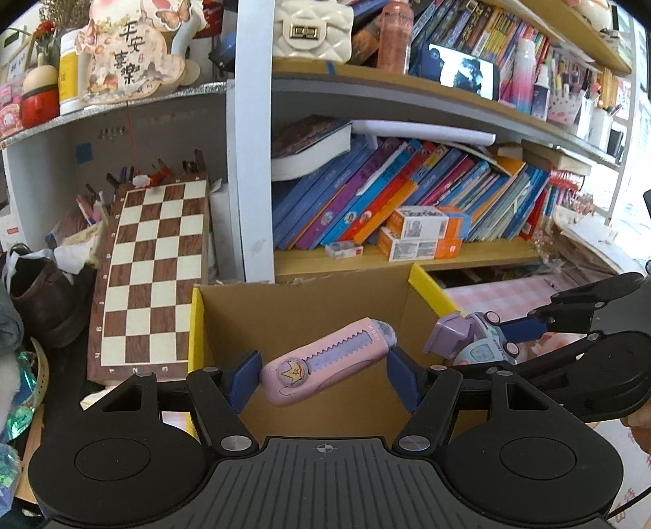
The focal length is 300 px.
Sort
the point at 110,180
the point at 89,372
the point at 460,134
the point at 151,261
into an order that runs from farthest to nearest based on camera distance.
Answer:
1. the point at 110,180
2. the point at 460,134
3. the point at 151,261
4. the point at 89,372

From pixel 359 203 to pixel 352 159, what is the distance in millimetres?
74

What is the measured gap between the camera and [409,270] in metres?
0.335

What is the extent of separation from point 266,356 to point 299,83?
389 mm

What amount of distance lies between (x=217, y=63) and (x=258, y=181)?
180 millimetres

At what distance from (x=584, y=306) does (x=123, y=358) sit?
408mm

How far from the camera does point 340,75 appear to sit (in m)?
0.300

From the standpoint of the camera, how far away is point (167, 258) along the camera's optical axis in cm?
32.6

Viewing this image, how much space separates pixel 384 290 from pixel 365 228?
19.4cm

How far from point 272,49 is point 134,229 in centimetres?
27.8

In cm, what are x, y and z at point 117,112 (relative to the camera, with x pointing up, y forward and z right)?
(34.9, 44.6, -43.5)

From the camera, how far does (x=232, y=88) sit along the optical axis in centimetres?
28.0

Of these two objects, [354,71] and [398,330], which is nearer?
[354,71]

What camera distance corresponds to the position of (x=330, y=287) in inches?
12.31

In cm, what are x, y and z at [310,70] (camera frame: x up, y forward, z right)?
(24.1, 28.7, -1.9)

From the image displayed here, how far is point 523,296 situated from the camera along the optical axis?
50.2 centimetres

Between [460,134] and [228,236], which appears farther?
[228,236]

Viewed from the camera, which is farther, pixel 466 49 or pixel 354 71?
pixel 466 49

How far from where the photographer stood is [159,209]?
14.01 inches

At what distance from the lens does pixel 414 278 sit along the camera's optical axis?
32.8 centimetres

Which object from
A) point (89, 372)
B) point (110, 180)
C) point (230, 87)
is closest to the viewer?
point (89, 372)

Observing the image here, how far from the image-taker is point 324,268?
46.1 centimetres

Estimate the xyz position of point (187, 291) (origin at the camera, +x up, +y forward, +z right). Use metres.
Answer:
(-0.012, 0.312, -0.154)
